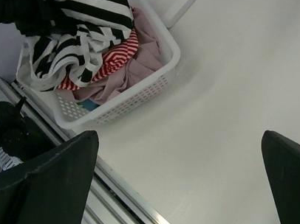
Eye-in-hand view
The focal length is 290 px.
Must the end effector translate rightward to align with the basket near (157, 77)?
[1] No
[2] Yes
1

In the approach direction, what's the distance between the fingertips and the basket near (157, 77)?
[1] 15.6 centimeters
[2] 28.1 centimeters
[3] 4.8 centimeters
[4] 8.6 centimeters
2

